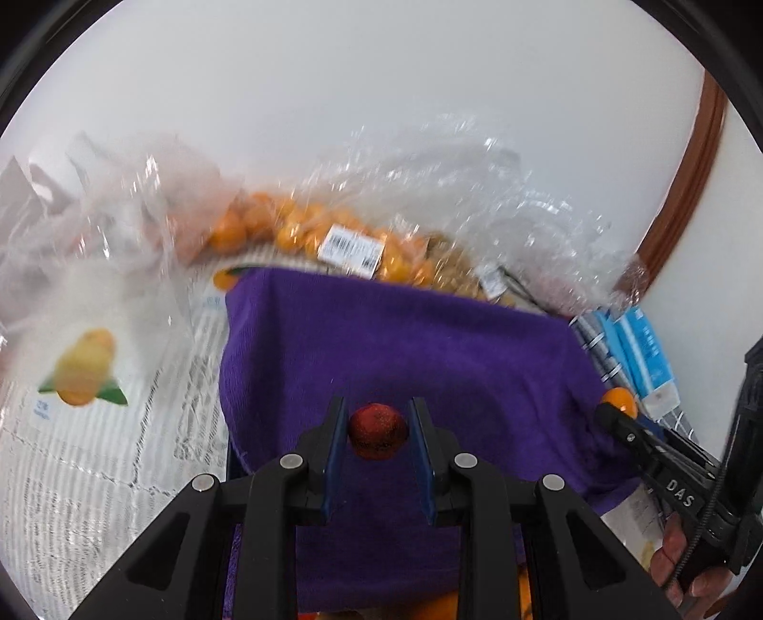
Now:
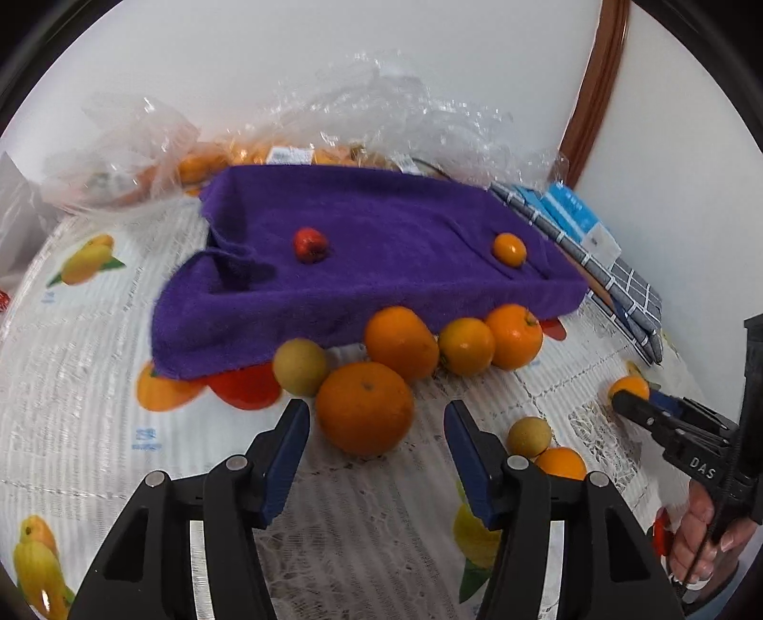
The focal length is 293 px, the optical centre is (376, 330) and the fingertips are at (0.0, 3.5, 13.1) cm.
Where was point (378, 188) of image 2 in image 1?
[455, 322]
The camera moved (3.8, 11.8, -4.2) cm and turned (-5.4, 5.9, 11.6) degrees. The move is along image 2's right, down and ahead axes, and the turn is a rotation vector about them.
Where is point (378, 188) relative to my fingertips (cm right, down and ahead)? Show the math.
Match in image 1: (455, 322)
Lens distortion: too large to triangulate
Depth ≈ 30.3 cm
Right of the camera ≈ 0.2 cm
Down from the camera ≈ -16.1 cm
From the fingertips = (right, down, depth) - fingertips = (0.2, -16.1, 30.3) - (0.0, 3.5, 13.1) = (0.2, -19.6, 17.2) cm
Between the fingers? no
